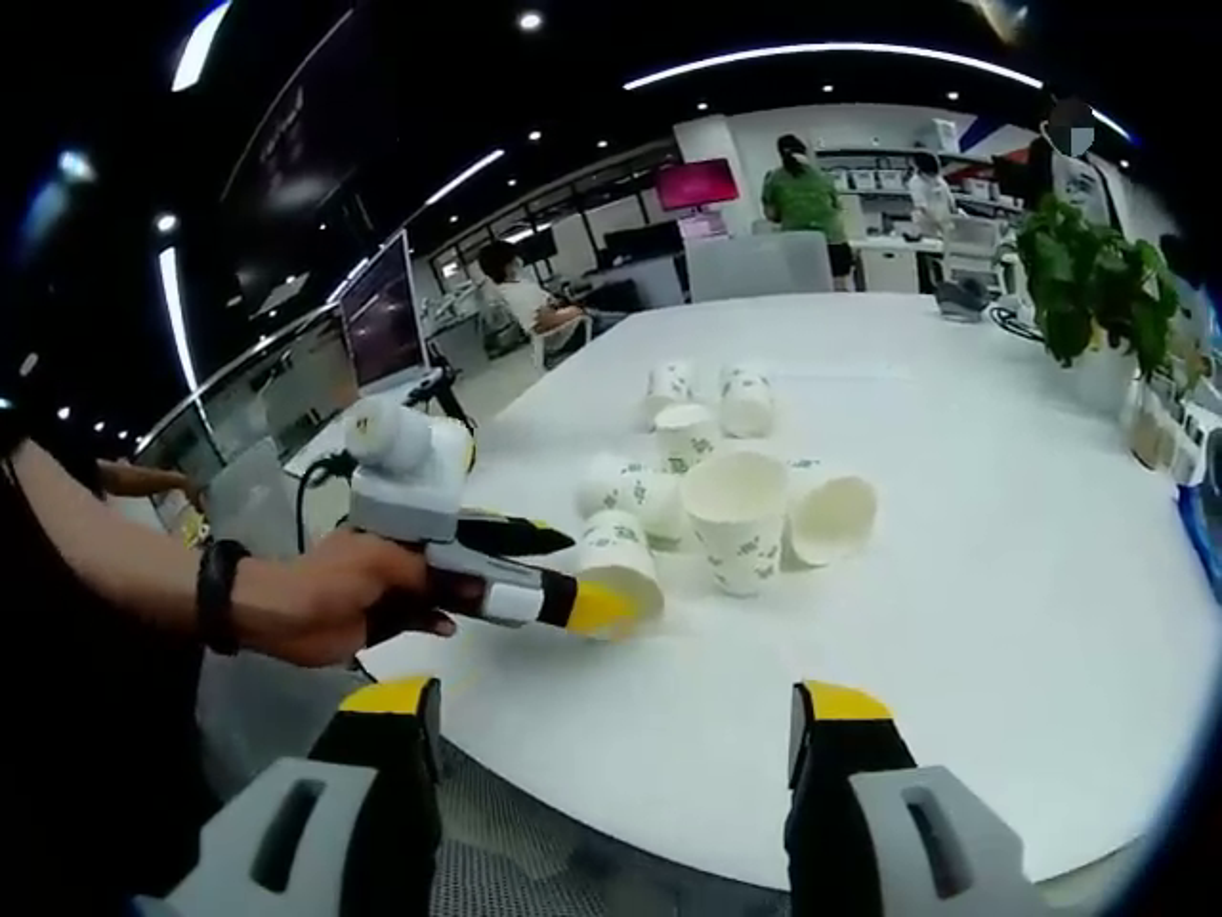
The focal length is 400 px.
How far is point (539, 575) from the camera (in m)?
0.22
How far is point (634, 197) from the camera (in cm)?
423.3
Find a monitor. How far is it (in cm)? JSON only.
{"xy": [697, 182], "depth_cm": 215.8}
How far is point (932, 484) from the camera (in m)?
0.29
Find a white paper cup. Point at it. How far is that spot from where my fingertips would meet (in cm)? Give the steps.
Where the fingertips would meet: at (645, 654), depth ≈ 12.8 cm
White paper cup: at (732, 495), depth ≈ 24.9 cm
Forward = object depth - fingertip depth = 24.9 - 12.8 = 12.1 cm
Right of the fingertips ≈ 6.5 cm
Down from the fingertips ≈ -5.2 cm
Straight-line distance = √(forward² + right² + down²) = √(12.1² + 6.5² + (-5.2)²) = 14.7 cm
